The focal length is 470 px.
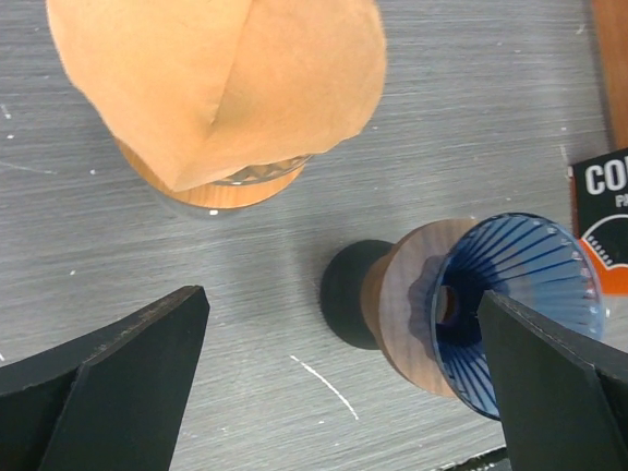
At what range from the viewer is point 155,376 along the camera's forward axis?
0.113 m

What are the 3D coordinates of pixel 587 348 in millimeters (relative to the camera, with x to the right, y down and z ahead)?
(55, 23, 90)

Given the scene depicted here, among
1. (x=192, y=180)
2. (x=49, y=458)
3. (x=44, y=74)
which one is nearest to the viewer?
(x=49, y=458)

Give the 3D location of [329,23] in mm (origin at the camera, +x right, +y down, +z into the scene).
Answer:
(7, -83, 185)

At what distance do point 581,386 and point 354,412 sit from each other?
32.8 centimetres

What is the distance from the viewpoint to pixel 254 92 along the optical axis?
0.225 m

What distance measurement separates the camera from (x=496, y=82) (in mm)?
446

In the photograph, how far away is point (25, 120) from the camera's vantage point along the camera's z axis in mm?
343

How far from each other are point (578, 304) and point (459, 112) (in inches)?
10.07

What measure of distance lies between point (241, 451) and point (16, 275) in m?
0.204

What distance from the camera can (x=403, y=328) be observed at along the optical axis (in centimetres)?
24.8

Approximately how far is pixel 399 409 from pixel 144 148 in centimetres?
32.7

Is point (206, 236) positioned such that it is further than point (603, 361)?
Yes

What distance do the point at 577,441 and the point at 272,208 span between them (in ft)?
1.034

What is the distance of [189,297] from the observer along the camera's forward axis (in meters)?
0.137

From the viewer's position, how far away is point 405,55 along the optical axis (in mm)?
423

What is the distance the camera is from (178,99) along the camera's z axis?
21.8cm

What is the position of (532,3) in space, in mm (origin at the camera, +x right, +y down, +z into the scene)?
(222, -236, 465)

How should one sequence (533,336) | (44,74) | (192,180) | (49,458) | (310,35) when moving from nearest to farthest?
(49,458) < (533,336) < (192,180) < (310,35) < (44,74)

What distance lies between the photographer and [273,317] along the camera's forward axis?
14.76 inches

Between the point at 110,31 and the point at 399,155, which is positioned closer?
the point at 110,31

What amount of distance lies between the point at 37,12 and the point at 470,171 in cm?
36.5
